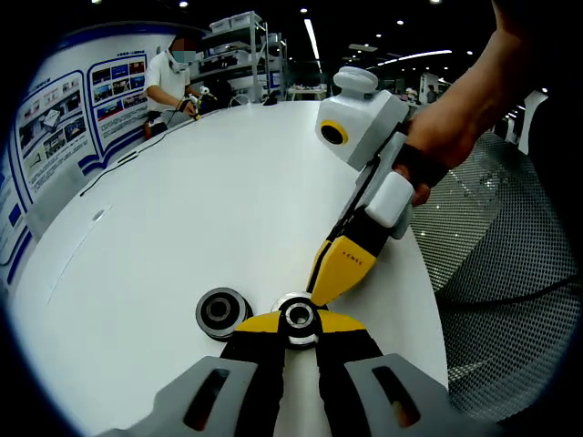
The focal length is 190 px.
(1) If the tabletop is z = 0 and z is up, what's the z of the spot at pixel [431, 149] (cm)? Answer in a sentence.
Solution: Relative to the tabletop, the height of the spot at pixel [431, 149] is 10.9 centimetres.
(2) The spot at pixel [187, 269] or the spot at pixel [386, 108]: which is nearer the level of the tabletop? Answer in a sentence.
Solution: Of the spot at pixel [187, 269] and the spot at pixel [386, 108], the spot at pixel [187, 269] is lower.
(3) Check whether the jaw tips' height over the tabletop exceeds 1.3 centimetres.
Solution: yep
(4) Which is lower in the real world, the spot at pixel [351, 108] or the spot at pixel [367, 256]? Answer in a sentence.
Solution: The one that's lower is the spot at pixel [367, 256].
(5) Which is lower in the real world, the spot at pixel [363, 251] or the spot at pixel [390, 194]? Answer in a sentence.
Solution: Of the spot at pixel [363, 251] and the spot at pixel [390, 194], the spot at pixel [363, 251] is lower.
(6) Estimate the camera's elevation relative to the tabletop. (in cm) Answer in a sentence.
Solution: The camera is 14.6 centimetres above the tabletop.
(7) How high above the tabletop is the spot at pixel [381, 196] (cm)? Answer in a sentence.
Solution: The spot at pixel [381, 196] is 8.7 centimetres above the tabletop.
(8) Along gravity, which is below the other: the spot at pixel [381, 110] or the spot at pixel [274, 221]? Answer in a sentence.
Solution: Of the spot at pixel [381, 110] and the spot at pixel [274, 221], the spot at pixel [274, 221] is lower.
